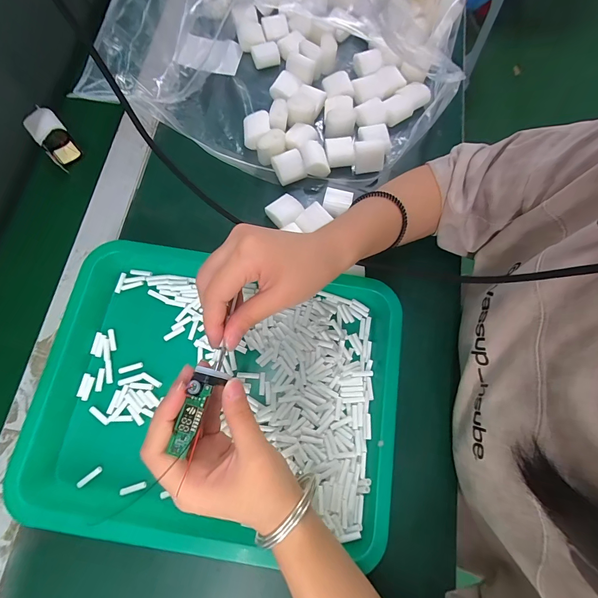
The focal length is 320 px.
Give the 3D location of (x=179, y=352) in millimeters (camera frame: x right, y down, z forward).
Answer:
(-125, 56, 336)

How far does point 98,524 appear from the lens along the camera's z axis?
27.5 cm

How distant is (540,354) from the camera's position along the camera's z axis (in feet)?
0.764

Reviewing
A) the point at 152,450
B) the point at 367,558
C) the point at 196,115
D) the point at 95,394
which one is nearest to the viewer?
the point at 152,450

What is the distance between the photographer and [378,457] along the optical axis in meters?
0.293

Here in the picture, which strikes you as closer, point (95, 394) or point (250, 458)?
point (250, 458)

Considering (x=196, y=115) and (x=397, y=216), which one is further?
(x=196, y=115)

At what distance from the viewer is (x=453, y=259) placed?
0.368m

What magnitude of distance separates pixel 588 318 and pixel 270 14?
0.519 meters

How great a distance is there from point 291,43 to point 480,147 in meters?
0.296

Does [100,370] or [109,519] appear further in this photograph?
[100,370]

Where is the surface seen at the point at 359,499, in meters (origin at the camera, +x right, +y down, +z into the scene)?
(0.056, 0.184, 0.299)

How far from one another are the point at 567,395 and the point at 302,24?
0.508 m

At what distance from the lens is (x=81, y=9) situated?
0.943 meters

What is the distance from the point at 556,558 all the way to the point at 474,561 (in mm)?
190

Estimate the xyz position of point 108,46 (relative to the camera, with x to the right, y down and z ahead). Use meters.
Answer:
(-0.222, -0.294, 0.369)

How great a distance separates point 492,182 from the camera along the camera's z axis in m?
0.277

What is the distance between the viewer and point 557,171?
233mm

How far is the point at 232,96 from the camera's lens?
429mm

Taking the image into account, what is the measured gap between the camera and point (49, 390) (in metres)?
0.313

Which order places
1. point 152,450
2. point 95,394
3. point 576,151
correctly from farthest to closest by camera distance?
point 95,394, point 576,151, point 152,450

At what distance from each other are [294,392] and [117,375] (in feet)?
0.590

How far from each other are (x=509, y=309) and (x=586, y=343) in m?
0.059
